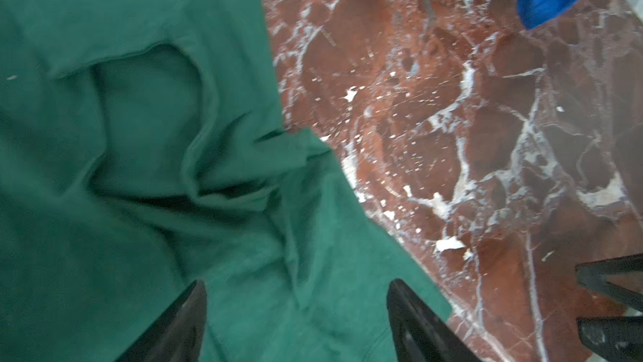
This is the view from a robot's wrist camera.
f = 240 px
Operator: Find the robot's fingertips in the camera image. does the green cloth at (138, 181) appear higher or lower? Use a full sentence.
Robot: The green cloth at (138, 181) is higher in the camera image.
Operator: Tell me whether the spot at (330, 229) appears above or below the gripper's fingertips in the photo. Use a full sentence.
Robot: The spot at (330, 229) appears above the gripper's fingertips in the photo.
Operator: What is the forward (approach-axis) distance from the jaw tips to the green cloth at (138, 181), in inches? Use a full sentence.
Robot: The green cloth at (138, 181) lies ahead of the gripper tips, along the gripper axis, by 4.1 inches.
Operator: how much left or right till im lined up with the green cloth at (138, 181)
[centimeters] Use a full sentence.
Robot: For the fingers to line up with the green cloth at (138, 181), the hand should shift 12.5 centimeters left.
